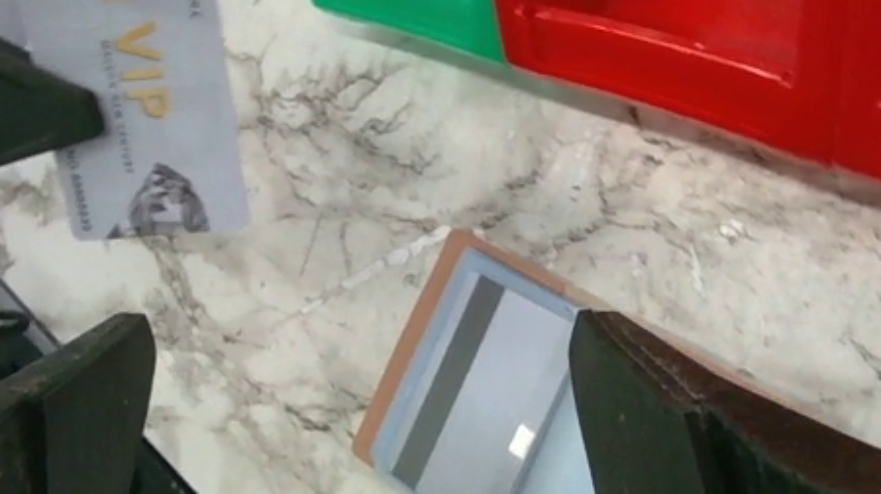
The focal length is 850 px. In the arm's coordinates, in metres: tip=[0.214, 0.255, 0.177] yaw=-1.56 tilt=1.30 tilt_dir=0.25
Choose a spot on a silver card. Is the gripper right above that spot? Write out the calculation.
Silver card: pixel (134, 81)
Spot straight below the gripper: (713, 409)
Gap right in the picture ≈ -0.092 m
Gap up in the picture ≈ 0.083 m
Picture right, in the arm's axes = (cos(yaw), sin(yaw)) = (cos(-1.56), sin(-1.56)) = (0.011, -1.000)
Picture up, in the arm's axes = (-sin(yaw), cos(yaw)) = (1.000, 0.011)
Move = gap right × picture right + gap up × picture up = -0.092 × (0.011, -1.000) + 0.083 × (1.000, 0.011) = (0.082, 0.093) m
Target = tip + move = (0.214, 0.255) + (0.082, 0.093) = (0.296, 0.348) m
Distance to move = √(0.082² + 0.093²) = 0.124 m
Lined up (within 0.02 m)? 0.124 ≥ 0.02, so no
